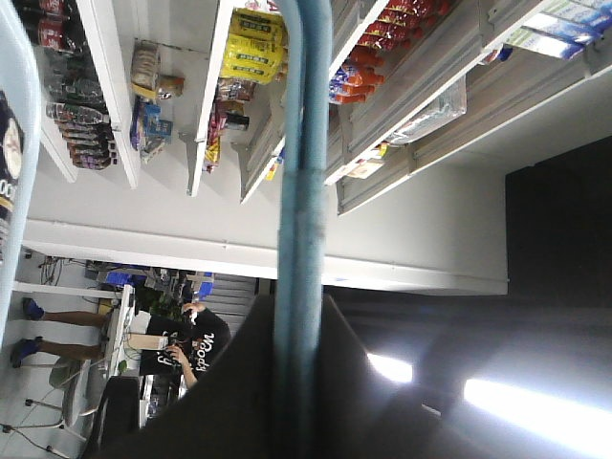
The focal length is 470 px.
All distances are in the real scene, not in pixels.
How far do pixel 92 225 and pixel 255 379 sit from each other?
2732 mm

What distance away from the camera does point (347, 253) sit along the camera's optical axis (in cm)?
290.1

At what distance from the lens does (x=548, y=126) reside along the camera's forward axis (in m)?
2.52

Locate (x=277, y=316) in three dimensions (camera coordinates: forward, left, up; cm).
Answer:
(9.9, 0.4, -2.2)

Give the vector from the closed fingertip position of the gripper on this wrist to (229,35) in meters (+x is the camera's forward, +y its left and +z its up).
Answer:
(1.199, 0.184, 0.512)

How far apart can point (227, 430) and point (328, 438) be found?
1.8cm

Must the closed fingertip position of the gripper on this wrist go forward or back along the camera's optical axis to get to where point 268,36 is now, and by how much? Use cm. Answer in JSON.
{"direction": "forward", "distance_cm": 124.1}

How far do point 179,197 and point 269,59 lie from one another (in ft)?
5.01

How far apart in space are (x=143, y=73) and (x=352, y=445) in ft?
6.09

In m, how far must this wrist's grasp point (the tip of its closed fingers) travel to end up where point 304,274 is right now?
0.04

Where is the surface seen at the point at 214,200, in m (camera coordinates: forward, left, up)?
(2.777, 0.472, 0.053)

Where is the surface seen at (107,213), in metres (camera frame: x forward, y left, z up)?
(2.615, 1.031, -0.024)

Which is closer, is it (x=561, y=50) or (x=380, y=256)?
(x=561, y=50)

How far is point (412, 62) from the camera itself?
1.44 meters

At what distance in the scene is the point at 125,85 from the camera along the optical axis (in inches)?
65.67

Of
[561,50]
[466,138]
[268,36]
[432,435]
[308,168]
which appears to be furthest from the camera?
[466,138]

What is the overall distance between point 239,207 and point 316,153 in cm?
273.4

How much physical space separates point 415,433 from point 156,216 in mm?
2730

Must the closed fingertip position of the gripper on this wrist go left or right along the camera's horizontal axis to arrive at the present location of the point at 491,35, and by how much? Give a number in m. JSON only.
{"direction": "right", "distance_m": 0.437}

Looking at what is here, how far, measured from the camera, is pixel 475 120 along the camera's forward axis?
1.59m

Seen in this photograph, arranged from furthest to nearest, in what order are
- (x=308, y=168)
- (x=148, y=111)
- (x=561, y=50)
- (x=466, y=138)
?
(x=148, y=111), (x=466, y=138), (x=561, y=50), (x=308, y=168)

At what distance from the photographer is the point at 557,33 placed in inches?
41.45

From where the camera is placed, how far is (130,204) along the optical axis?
2654 mm

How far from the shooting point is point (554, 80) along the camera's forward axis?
127.4cm

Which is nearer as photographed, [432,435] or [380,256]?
[432,435]

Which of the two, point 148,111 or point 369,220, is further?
point 369,220

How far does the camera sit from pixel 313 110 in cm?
9.0
